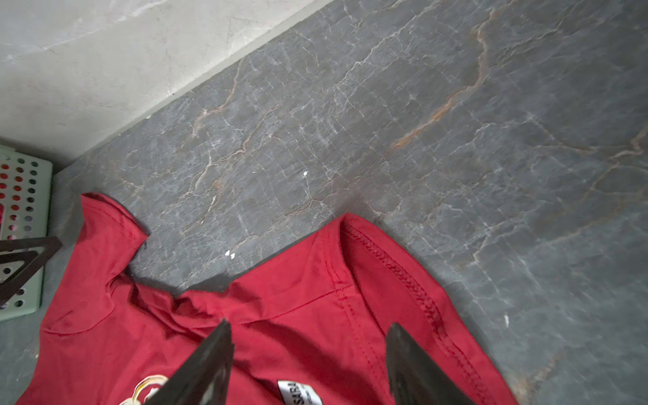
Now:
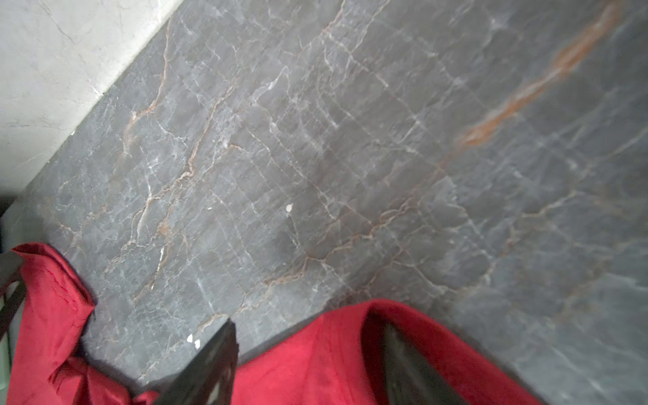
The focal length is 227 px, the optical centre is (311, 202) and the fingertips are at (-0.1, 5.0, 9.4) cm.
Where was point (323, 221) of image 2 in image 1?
[324, 181]
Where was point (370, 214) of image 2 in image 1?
[348, 177]
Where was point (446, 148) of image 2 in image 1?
[386, 148]
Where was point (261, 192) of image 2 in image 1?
[289, 164]
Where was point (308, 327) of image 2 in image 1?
[309, 238]
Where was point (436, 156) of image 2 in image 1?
[382, 151]
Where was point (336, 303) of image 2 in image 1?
[326, 223]
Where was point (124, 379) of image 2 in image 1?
[166, 288]
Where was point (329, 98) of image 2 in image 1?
[334, 118]
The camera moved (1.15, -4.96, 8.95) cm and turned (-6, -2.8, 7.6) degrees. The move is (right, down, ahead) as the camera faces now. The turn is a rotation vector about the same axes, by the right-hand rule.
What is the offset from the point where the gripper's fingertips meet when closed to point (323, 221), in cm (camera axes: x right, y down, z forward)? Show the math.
Same point in image 1: (324, 181)
Lens distortion: small
Without the rotation = (324, 181) rotated by (6, 2.8, -7.6) degrees = (331, 154)
Parallax in y = 154 - 221 = -67 px
Pixels from centre = 154 - 202 = -48 px
Depth = (focal length * move down - pixels from centre * move ahead) / parallax = (227 * (-4.96) - (-48) * 8.95) / (-67) = (-1125.92 - (-429.6)) / (-67) = -696.32 / (-67) = 10.4 cm
Right of the camera = (x - centre x) * depth / focal length = (323 - 311) * 10.4 / 227 = 0.5 cm
Down from the camera = (y - centre y) * depth / focal length = (221 - 202) * 10.4 / 227 = 0.9 cm
Offset = (right, down, depth) - fingertips = (0.5, 0.9, 10.4) - (-0.1, 5.0, 9.4) = (0.6, -4.1, 1.0) cm
Between the fingers? no
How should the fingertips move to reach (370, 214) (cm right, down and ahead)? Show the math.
Same point in image 1: (348, 177)
Lens distortion: small
Without the rotation = (348, 177) rotated by (6, 2.8, -7.6) degrees = (355, 147)
Parallax in y = 147 - 214 = -67 px
Pixels from centre = 147 - 202 = -55 px
Depth = (focal length * move down - pixels from centre * move ahead) / parallax = (227 * (-4.96) - (-55) * 8.95) / (-67) = (-1125.92 - (-492.25)) / (-67) = -633.67 / (-67) = 9.5 cm
Right of the camera = (x - centre x) * depth / focal length = (370 - 311) * 9.5 / 227 = 2.5 cm
Down from the camera = (y - centre y) * depth / focal length = (214 - 202) * 9.5 / 227 = 0.5 cm
Offset = (right, down, depth) - fingertips = (2.5, 0.5, 9.5) - (-0.1, 5.0, 9.4) = (2.6, -4.5, 0.1) cm
Between the fingers? no
